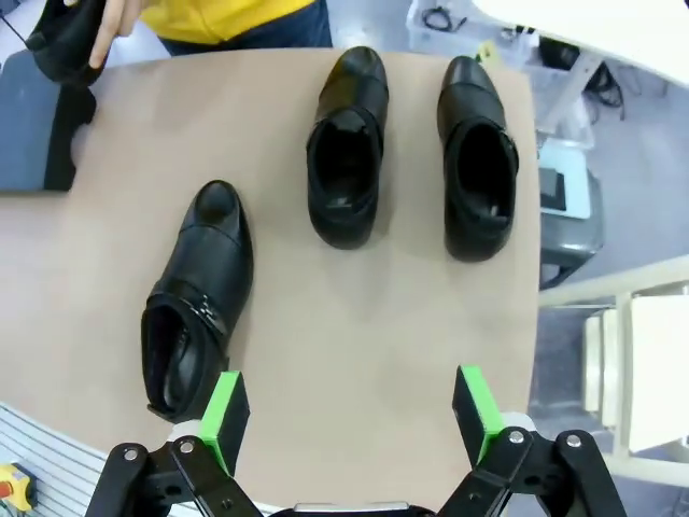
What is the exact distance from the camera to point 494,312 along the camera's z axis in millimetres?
413

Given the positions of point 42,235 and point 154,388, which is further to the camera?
point 42,235

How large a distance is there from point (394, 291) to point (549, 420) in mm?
1131

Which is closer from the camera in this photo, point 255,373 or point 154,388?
point 154,388

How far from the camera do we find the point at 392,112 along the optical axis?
0.471m

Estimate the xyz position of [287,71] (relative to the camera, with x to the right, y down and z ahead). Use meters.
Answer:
(-0.078, -0.268, 0.496)

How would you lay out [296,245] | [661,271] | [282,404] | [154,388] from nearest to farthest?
[154,388]
[282,404]
[296,245]
[661,271]

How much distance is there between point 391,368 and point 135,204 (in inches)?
15.46

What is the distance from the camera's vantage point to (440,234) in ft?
1.430

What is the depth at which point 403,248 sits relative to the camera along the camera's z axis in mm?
436

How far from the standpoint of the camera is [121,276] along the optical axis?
458 mm

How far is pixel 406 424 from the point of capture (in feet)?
1.304

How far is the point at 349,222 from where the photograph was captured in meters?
0.359

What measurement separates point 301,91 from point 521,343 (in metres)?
0.418

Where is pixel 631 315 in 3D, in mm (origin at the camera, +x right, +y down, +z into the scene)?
(554, 97, 609)

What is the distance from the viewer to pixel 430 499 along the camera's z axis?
14.86 inches

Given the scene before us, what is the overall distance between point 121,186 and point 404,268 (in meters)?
0.402

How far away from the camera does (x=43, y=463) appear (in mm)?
546

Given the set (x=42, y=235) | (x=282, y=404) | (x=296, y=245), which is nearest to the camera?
(x=282, y=404)

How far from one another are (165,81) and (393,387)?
1.771 ft

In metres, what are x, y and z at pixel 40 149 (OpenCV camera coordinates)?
(-0.443, -0.168, 0.431)

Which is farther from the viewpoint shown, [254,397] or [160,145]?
[160,145]

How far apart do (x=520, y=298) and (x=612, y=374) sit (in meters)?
0.644
